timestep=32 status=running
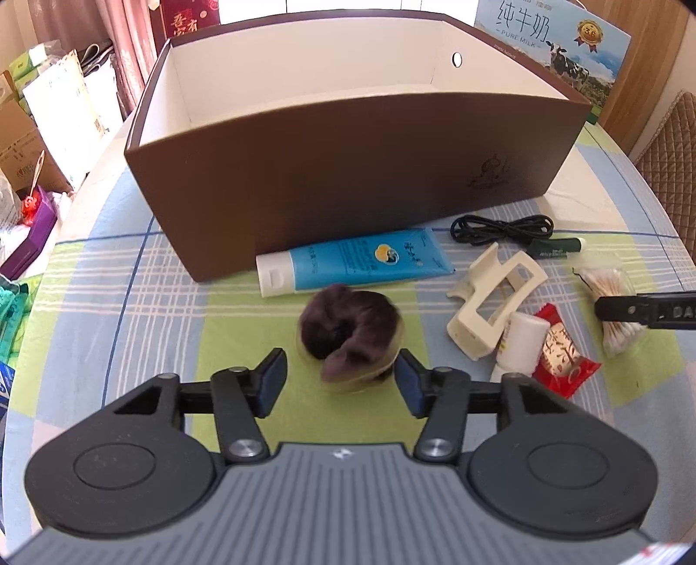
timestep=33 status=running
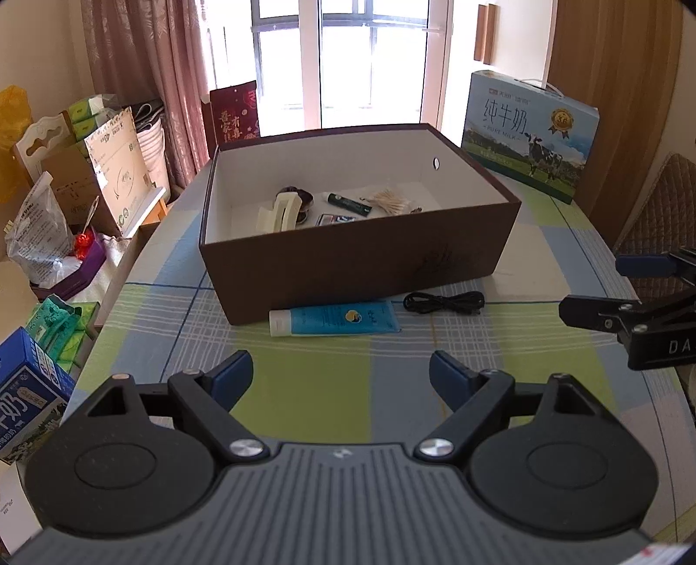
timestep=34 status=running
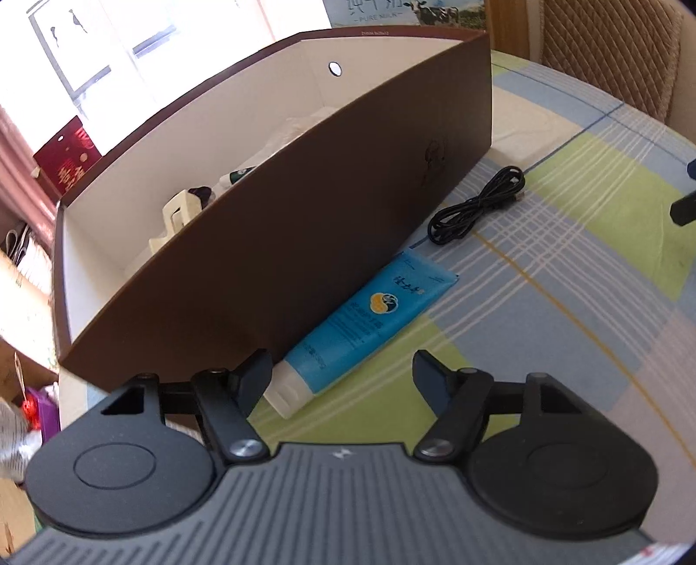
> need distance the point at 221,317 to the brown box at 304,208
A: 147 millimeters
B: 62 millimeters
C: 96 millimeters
B
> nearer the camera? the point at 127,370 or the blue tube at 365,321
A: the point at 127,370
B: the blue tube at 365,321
A
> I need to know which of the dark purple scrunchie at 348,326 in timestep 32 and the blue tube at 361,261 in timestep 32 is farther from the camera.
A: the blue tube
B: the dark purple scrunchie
A
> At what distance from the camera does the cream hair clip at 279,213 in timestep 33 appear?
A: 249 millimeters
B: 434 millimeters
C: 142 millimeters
B
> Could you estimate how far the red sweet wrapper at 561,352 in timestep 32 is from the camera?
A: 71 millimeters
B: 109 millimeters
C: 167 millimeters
C
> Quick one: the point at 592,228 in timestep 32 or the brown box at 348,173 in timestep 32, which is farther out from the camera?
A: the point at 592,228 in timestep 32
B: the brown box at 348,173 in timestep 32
A
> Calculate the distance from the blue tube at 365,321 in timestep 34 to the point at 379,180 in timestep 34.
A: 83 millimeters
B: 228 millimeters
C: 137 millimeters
A
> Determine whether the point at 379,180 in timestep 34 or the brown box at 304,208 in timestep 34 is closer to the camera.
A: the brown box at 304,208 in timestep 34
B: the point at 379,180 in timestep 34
A
